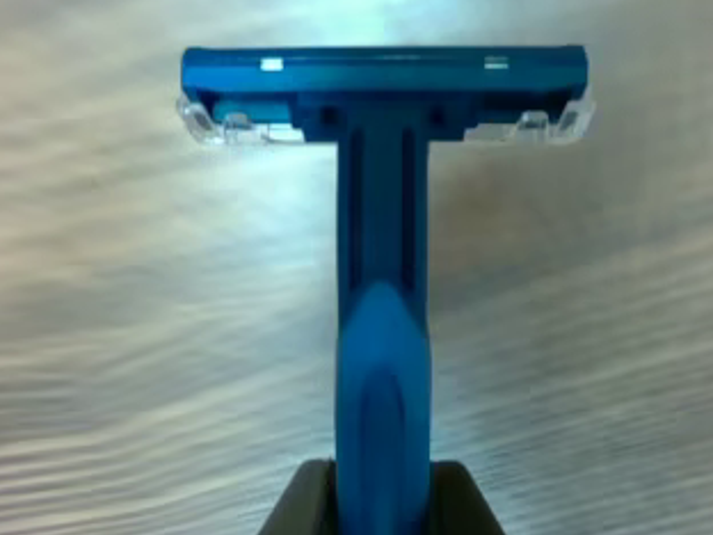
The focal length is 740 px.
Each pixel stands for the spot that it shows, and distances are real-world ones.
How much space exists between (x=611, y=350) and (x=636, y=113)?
56 millimetres

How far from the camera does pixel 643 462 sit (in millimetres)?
180

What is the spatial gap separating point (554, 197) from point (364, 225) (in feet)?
0.323

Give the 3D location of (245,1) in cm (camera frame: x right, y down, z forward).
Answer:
(-2.5, -6.0, 16.6)

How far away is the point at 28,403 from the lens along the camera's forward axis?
19.4cm

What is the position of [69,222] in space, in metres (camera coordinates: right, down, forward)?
(-0.070, -0.011, 0.182)

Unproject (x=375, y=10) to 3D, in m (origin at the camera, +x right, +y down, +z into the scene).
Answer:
(0.004, -0.058, 0.164)

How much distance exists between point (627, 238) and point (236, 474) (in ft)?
0.369

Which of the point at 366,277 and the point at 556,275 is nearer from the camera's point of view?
the point at 366,277

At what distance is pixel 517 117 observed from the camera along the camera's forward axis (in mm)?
84

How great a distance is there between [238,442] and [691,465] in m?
0.111

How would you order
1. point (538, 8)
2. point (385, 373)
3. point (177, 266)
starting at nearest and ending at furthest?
point (385, 373) → point (538, 8) → point (177, 266)

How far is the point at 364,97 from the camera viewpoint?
8.2cm

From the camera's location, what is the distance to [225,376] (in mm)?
186

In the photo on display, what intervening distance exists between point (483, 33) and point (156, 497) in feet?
0.463

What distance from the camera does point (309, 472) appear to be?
0.089 metres

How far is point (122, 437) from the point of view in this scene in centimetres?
19.3

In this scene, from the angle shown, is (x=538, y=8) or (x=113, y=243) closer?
(x=538, y=8)

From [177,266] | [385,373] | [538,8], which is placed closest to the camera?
[385,373]

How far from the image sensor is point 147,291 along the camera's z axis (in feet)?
0.602

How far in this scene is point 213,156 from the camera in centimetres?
17.5

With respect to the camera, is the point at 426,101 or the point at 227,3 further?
the point at 227,3
